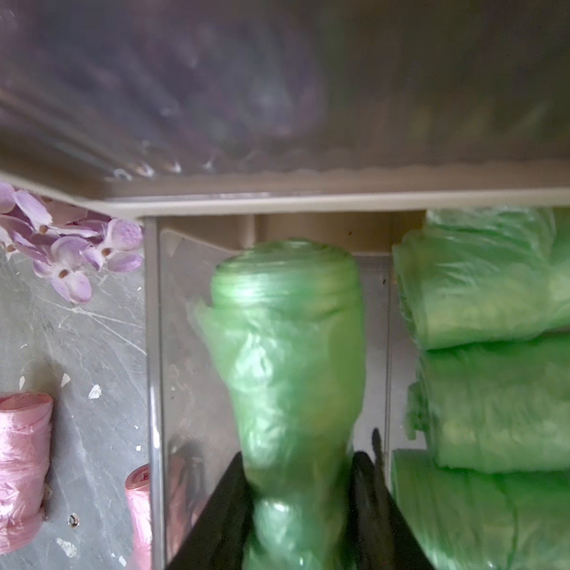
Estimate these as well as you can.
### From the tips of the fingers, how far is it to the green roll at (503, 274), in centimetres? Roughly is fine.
About 8 centimeters

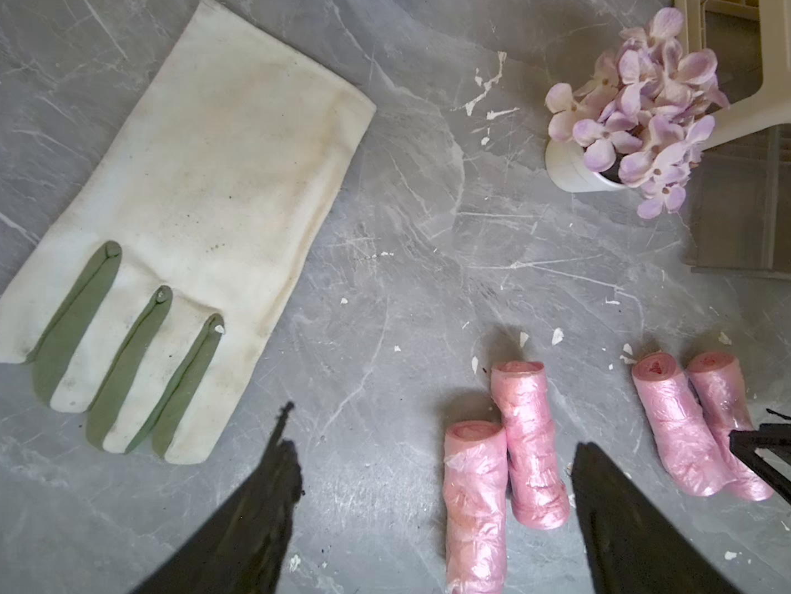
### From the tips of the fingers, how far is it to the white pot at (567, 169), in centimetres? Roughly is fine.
About 23 centimeters

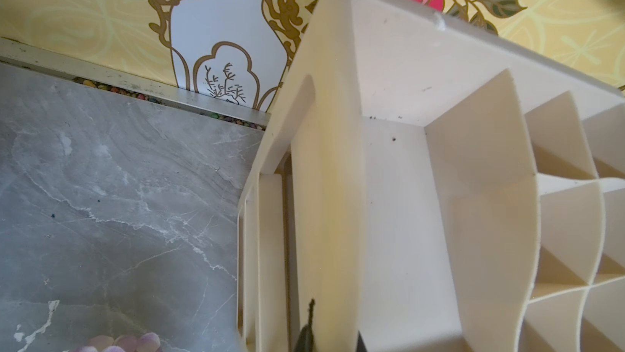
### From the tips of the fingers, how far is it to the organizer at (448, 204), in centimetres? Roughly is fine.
About 13 centimeters

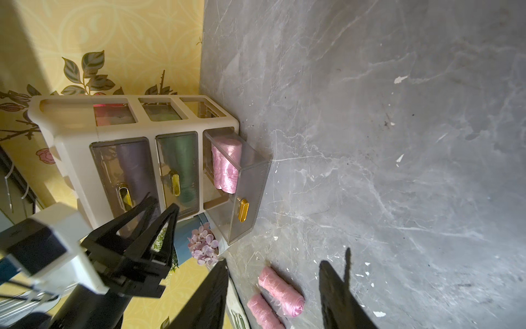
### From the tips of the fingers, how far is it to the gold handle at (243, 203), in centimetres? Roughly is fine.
About 23 centimeters

